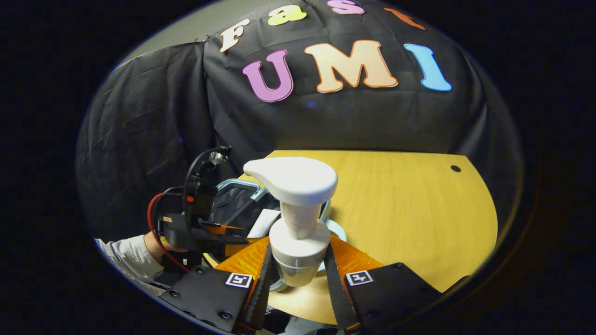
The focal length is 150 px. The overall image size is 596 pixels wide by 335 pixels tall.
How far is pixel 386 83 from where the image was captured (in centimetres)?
45.7

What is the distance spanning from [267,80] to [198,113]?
506 millimetres

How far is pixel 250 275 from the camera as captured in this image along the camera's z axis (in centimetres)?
6.9

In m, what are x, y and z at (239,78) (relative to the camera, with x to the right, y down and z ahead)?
(-0.357, -0.635, 0.669)

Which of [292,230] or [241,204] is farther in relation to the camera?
[241,204]

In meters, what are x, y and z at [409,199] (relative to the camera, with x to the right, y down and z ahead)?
(0.357, 0.103, 0.370)

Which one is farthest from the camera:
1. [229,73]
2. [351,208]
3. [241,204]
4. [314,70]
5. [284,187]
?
[229,73]

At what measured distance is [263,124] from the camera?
83.4 cm

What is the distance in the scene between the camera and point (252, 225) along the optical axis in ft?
1.329

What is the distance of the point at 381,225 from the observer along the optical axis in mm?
331

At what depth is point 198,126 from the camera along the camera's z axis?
751mm

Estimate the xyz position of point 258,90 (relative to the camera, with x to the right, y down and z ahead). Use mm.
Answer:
(-222, -516, 689)

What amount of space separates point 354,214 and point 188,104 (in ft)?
3.592

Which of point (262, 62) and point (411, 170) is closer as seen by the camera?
point (411, 170)

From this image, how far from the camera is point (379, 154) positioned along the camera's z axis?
0.649 metres

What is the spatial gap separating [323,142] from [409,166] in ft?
1.525

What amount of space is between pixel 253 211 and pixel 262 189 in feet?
0.297

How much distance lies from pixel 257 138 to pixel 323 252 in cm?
92.8

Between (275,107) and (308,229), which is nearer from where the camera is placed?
(308,229)

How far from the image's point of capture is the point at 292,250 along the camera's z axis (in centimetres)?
9.0

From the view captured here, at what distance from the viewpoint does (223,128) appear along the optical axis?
0.891 m

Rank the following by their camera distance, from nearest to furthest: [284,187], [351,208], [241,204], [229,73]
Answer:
[284,187] → [351,208] → [241,204] → [229,73]

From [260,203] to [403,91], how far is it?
79.6 cm
